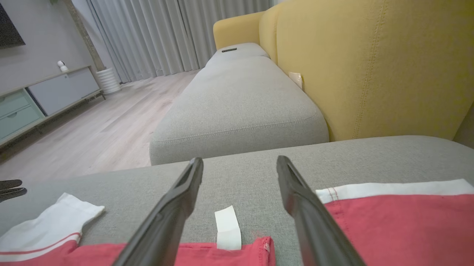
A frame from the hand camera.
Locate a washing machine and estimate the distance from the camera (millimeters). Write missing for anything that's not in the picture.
missing

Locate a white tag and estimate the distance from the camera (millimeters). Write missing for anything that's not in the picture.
(228, 225), 215 millimetres

